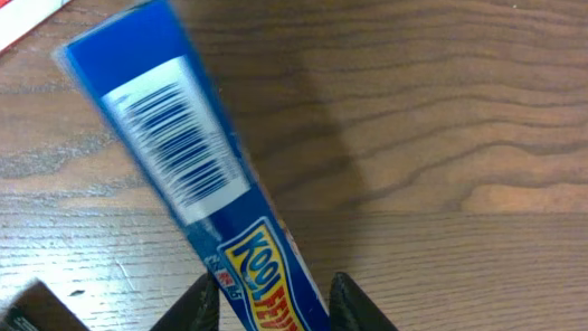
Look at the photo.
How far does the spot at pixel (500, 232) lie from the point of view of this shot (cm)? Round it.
about 24 cm
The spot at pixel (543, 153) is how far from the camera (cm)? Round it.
about 24 cm
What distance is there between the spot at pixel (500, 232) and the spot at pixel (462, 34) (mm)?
about 125 mm
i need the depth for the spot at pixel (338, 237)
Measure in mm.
about 207 mm
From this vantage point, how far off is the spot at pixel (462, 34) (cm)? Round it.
about 22 cm
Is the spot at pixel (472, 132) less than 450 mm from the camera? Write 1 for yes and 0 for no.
1
